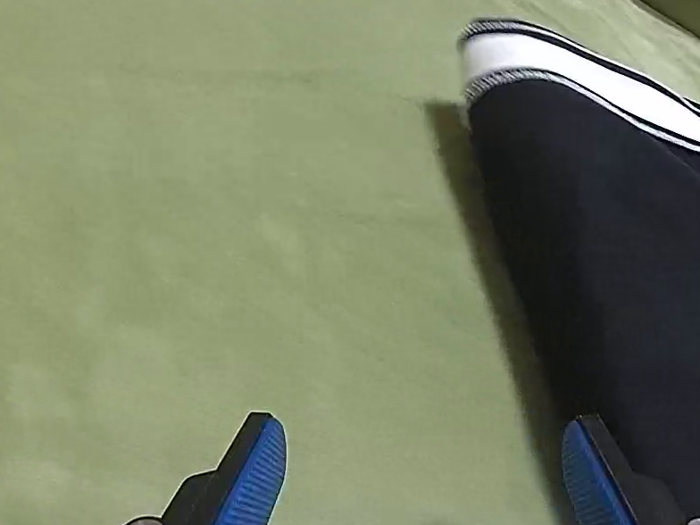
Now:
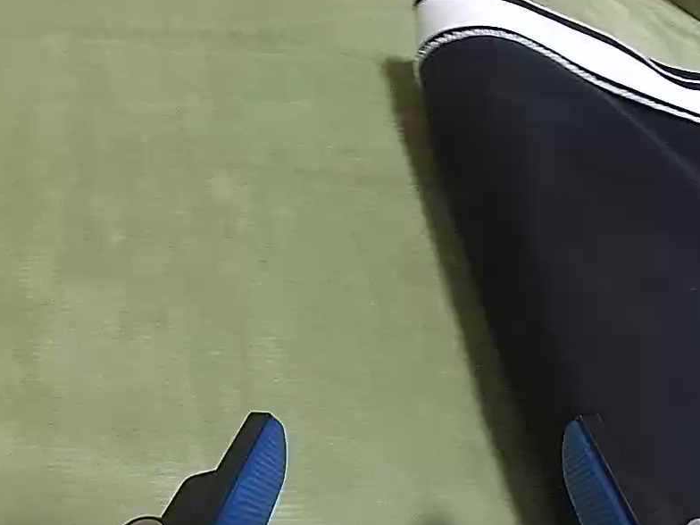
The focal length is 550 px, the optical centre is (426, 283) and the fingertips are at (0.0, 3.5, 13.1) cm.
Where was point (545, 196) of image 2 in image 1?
[590, 243]
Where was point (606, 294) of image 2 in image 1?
[649, 337]
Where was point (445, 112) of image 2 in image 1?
[493, 154]
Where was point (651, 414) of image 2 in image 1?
[691, 452]
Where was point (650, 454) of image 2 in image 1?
[690, 490]
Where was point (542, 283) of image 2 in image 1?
[589, 328]
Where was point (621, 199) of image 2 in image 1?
[660, 245]
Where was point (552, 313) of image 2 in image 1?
[598, 357]
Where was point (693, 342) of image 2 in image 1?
out of view
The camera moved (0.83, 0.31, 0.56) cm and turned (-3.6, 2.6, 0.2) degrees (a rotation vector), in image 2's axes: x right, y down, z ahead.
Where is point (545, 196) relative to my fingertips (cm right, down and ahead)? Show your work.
Match in image 1: (590, 243)
Lens distortion: too large to triangulate
Depth ≈ 20.9 cm
Right of the camera = (x − centre x) × depth / focal length = (545 − 426) × 20.9 / 550 = 4.5 cm
Down from the camera = (y − centre y) × depth / focal length = (196 − 283) × 20.9 / 550 = -3.3 cm
From the fingertips = (right, down, depth) − fingertips = (4.5, -3.3, 20.9) − (0.0, 3.5, 13.1) = (4.5, -6.8, 7.8) cm
If I closed now, would that point be between the fingertips? no
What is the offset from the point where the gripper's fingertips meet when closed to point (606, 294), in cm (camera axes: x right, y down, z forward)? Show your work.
Match in image 1: (649, 337)
Lens distortion: too large to triangulate
Depth ≈ 20.0 cm
Right of the camera ≈ 6.8 cm
Down from the camera ≈ 0.4 cm
From the fingertips = (right, down, depth) − fingertips = (6.8, 0.4, 20.0) − (0.0, 3.5, 13.1) = (6.8, -3.1, 6.9) cm
If I closed now, would that point be between the fingertips? no
